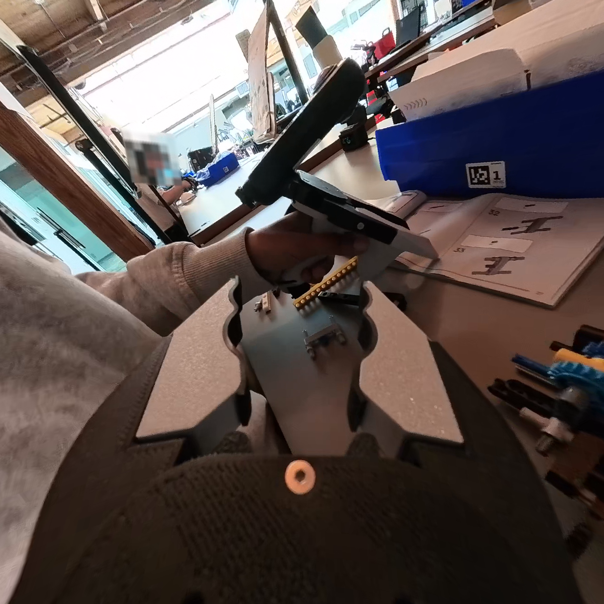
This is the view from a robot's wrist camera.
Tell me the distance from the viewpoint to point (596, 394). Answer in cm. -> The camera is 9.4 cm from point (596, 394).
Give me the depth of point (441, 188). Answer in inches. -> Looks like 13.1 in.
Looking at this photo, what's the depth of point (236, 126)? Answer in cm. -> 491.9 cm from the camera.
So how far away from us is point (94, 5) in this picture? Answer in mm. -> Point (94, 5) sits about 3593 mm away.
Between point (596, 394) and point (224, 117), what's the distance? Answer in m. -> approx 6.319 m
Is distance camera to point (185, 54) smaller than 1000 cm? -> Yes
